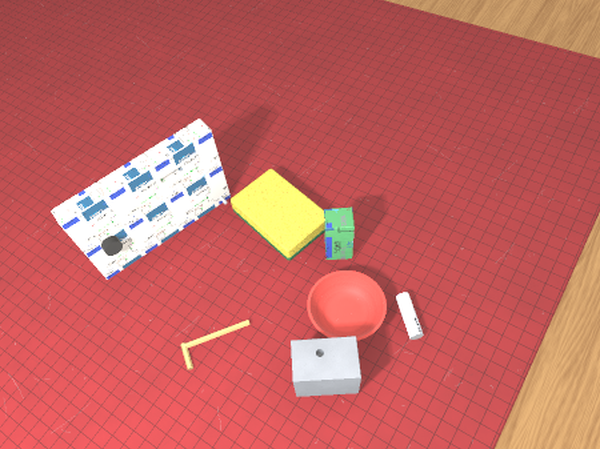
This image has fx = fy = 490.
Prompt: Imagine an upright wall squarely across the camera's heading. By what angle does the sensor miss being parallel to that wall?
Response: ~56 degrees.

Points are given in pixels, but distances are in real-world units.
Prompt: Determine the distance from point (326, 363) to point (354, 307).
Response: ~10 cm.

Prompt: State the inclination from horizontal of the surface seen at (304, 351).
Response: ~0 degrees.

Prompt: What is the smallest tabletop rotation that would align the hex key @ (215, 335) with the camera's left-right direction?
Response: ~22 degrees.

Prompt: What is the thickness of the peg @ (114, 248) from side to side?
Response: ~2 cm.

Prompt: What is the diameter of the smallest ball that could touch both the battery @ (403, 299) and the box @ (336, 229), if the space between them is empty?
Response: ~7 cm.

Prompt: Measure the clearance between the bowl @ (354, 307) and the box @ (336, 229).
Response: ~3 cm.

